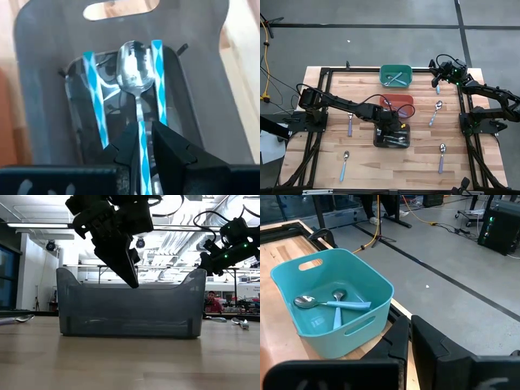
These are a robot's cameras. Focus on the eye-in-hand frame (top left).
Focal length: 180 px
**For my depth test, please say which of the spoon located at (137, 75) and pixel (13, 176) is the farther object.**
The spoon located at (137, 75).

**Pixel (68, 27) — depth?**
185 millimetres.

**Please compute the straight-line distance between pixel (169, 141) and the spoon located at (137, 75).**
86 millimetres.

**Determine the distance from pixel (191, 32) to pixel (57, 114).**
169 millimetres.

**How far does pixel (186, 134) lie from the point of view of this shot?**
178 millimetres.

